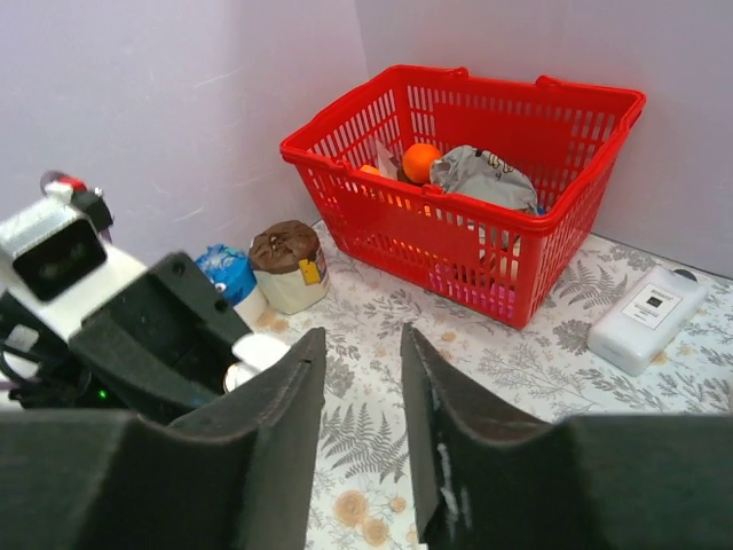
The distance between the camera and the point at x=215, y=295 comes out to 10.2 inches.
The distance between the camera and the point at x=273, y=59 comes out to 31.1 inches.
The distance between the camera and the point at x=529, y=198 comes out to 26.9 inches.
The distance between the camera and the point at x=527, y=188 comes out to 27.0 inches.
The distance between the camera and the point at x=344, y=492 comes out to 21.9 inches.
